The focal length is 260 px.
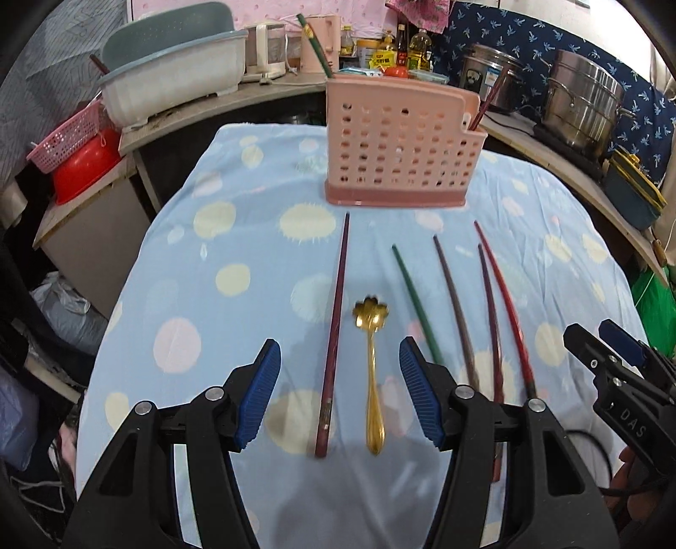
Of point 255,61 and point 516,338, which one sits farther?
point 255,61

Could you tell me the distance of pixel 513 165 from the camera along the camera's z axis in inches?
15.69

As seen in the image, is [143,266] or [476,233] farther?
[476,233]

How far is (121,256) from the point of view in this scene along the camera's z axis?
533mm

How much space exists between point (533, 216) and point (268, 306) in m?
0.39

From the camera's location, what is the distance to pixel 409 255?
9.98 inches

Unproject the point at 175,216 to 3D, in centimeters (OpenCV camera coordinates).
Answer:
(-20.6, -7.3, 27.7)

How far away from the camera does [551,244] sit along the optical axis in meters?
0.27

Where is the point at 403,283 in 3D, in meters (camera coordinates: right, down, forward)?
(0.059, 0.008, 0.232)

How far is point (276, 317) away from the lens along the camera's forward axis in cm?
20.5

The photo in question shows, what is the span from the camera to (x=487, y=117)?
0.62 m

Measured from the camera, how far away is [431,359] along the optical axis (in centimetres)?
18.5

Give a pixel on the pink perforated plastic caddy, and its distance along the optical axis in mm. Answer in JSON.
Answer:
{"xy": [402, 148], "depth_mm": 249}

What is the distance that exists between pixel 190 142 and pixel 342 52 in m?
0.82

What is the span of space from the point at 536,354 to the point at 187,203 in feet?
1.41

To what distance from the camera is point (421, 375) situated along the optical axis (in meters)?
0.09

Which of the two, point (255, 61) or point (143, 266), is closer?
point (143, 266)

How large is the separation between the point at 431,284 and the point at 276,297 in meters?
0.14
